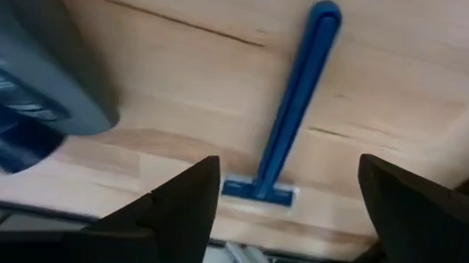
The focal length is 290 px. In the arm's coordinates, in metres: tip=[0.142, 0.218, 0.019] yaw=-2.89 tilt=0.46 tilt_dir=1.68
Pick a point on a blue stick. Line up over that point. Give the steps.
Blue stick: pixel (291, 109)
Spot straight below the gripper: (296, 127)
Gap right in the picture ≈ -0.004 m
Gap up in the picture ≈ 0.010 m
Picture right, in the arm's axes = (cos(yaw), sin(yaw)) = (cos(-2.89), sin(-2.89)) = (-0.969, -0.249)
Picture up, in the arm's axes = (-sin(yaw), cos(yaw)) = (0.249, -0.969)
Move = gap right · picture right + gap up · picture up = -0.004 · (-0.969, -0.249) + 0.010 · (0.249, -0.969) = (0.006, -0.009) m
Target = tip + move = (0.142, 0.218) + (0.006, -0.009) = (0.148, 0.209) m
Length of the move = √(0.006² + (-0.009)²) = 0.011 m
Lined up before the move (within 0.02 m)? 0.011 < 0.02, so yes
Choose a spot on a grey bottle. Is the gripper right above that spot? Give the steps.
Grey bottle: pixel (37, 61)
Spot straight below the gripper: (296, 127)
Gap right in the picture ≈ -0.075 m
Gap up in the picture ≈ 0.045 m
Picture right, in the arm's axes = (cos(yaw), sin(yaw)) = (cos(-2.89), sin(-2.89)) = (-0.969, -0.249)
Picture up, in the arm's axes = (-sin(yaw), cos(yaw)) = (0.249, -0.969)
Move = gap right · picture right + gap up · picture up = -0.075 · (-0.969, -0.249) + 0.045 · (0.249, -0.969) = (0.084, -0.025) m
Target = tip + move = (0.142, 0.218) + (0.084, -0.025) = (0.226, 0.193) m
Length of the move = √(0.084² + (-0.025)²) = 0.088 m
Lined up (within 0.02 m)? 0.088 ≥ 0.02, so no
